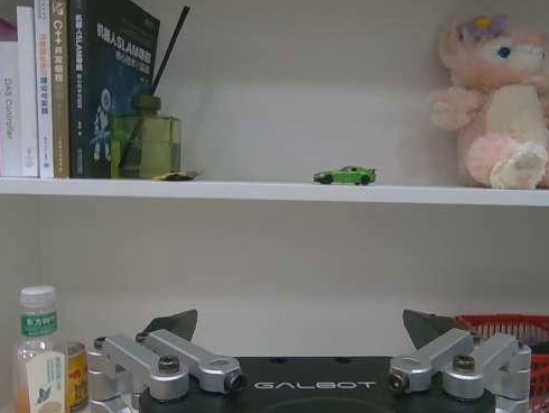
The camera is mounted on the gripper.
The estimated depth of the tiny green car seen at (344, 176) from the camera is 57.4 centimeters.
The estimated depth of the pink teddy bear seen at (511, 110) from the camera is 63.7 centimeters.
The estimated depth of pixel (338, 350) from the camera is 77.7 centimeters.
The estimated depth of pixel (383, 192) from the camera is 51.8 centimeters.
